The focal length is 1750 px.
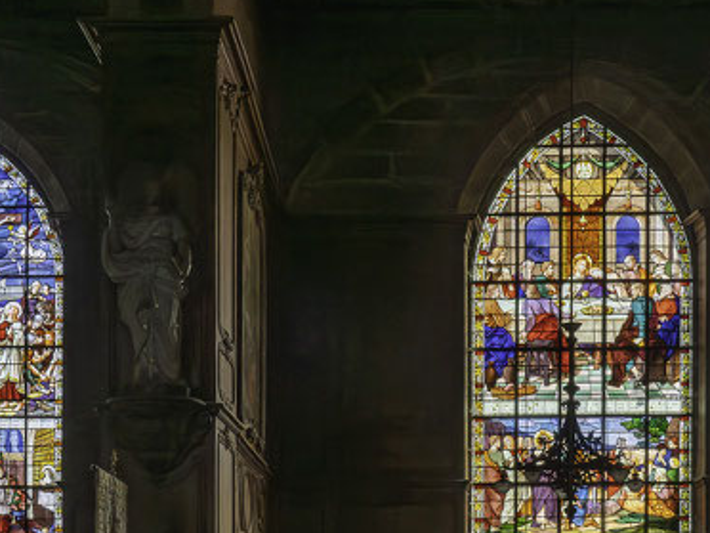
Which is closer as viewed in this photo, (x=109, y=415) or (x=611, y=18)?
(x=109, y=415)

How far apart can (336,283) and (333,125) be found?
1594 mm

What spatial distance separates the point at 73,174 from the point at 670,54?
6064 mm

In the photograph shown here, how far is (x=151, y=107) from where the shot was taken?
11585mm

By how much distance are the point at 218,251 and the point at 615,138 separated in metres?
7.14

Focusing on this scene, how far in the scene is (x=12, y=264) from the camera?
17265 mm

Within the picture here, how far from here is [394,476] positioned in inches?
674

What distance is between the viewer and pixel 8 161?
56.8 feet

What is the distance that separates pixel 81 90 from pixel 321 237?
9.04 feet

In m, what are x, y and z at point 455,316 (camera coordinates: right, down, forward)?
(1.00, 0.49, 17.38)

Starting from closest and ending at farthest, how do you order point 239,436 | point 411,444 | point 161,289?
point 161,289
point 239,436
point 411,444

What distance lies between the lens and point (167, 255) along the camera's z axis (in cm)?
1126

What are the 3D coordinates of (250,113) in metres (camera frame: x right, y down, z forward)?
(-0.86, -1.27, 14.51)

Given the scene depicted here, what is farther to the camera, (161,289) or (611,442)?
(611,442)

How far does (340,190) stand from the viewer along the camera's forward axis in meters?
17.5

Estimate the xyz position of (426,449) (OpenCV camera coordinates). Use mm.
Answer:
(703, 1796, 17183)

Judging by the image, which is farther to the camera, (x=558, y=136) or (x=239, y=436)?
(x=558, y=136)

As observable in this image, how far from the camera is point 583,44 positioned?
17.6 meters

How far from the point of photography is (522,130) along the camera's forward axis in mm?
17600

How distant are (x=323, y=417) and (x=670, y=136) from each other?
4.47 metres

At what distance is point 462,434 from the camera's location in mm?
17253

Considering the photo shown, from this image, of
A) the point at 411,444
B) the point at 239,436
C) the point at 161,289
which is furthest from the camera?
the point at 411,444

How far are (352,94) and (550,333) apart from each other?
3146mm
